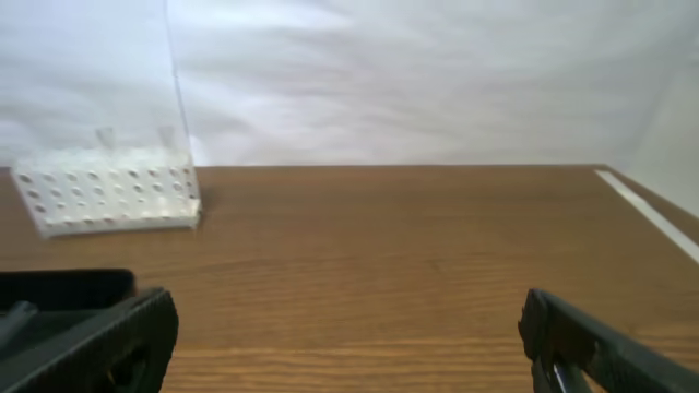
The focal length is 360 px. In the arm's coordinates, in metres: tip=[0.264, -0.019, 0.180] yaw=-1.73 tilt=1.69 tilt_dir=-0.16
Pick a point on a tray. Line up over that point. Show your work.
Tray: at (66, 286)
Going straight down, the gripper lands: below the picture
Gap right in the picture ≈ -0.262 m
Gap up in the picture ≈ 0.155 m
Picture right, in the arm's axes = (cos(yaw), sin(yaw)) = (cos(-1.73), sin(-1.73)) = (-0.159, -0.987)
Picture up, in the arm's axes = (-sin(yaw), cos(yaw)) = (0.987, -0.159)
Move = gap right × picture right + gap up × picture up = -0.262 × (-0.159, -0.987) + 0.155 × (0.987, -0.159) = (0.195, 0.234) m
Target = tip + move = (0.264, -0.019) + (0.195, 0.234) = (0.459, 0.215) m
Distance to move = √(0.195² + 0.234²) = 0.305 m
Lined up before moving (within 0.02 m)? 0.305 ≥ 0.02, so no
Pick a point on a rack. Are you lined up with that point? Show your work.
Rack: at (109, 191)
Going straight down, the gripper lands: below the picture
Gap right in the picture ≈ -0.300 m
Gap up in the picture ≈ 0.283 m
Picture right, in the arm's axes = (cos(yaw), sin(yaw)) = (cos(-1.73), sin(-1.73)) = (-0.159, -0.987)
Picture up, in the arm's axes = (-sin(yaw), cos(yaw)) = (0.987, -0.159)
Move = gap right × picture right + gap up × picture up = -0.300 × (-0.159, -0.987) + 0.283 × (0.987, -0.159) = (0.327, 0.251) m
Target = tip + move = (0.264, -0.019) + (0.327, 0.251) = (0.591, 0.232) m
Distance to move = √(0.327² + 0.251²) = 0.412 m
Lined up (within 0.02 m)? 0.412 ≥ 0.02, so no
